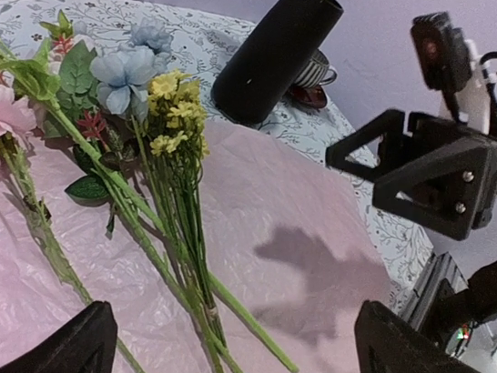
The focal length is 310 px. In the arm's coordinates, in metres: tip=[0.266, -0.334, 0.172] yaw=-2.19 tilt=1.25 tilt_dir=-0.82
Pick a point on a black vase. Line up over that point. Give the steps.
Black vase: pixel (277, 50)
Spot straight below the gripper: (126, 356)
Gap right in the image ≈ 0.080 m
Gap up in the image ≈ 0.329 m
Image right, in the arm's axes = (cos(yaw), sin(yaw)) = (cos(-2.19), sin(-2.19)) = (-0.580, -0.814)
Image up, in the arm's axes = (-sin(yaw), cos(yaw)) = (0.814, -0.580)
Move = gap right × image right + gap up × image up = 0.080 × (-0.580, -0.814) + 0.329 × (0.814, -0.580) = (0.221, -0.256) m
New position = tip + move = (0.266, -0.334) + (0.221, -0.256) = (0.487, -0.590) m
Distance to move = √(0.221² + (-0.256)²) = 0.338 m
Lined up already (within 0.02 m)? 0.338 ≥ 0.02, so no
